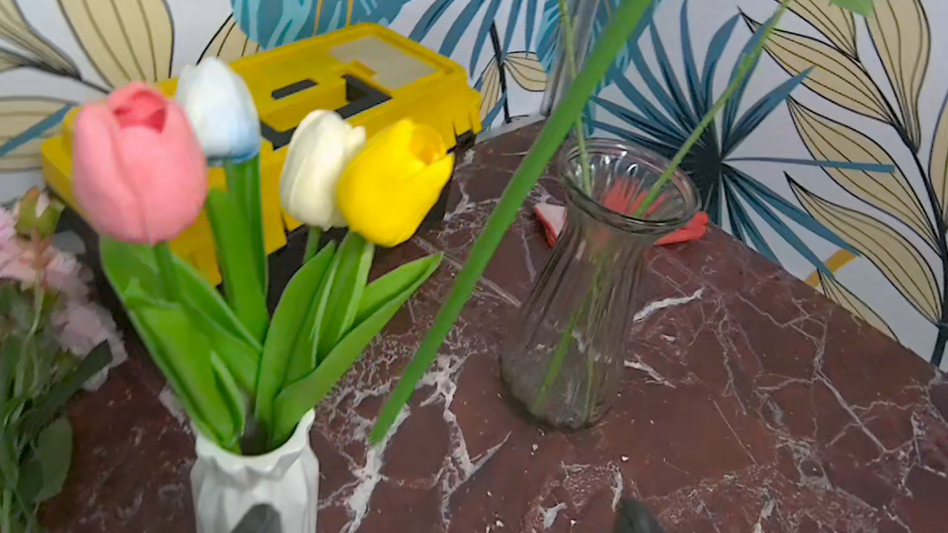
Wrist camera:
Prompt: Counting sideways only, which of the yellow tulip @ (x=392, y=183) or the white vase @ (x=237, y=482) sits farther from the left side of the frame?
Response: the yellow tulip

Prompt: Which side of the yellow tulip @ (x=392, y=183) would I tap, right or left as seen in the image, to move it closer to the white vase @ (x=237, y=482)?
Response: right

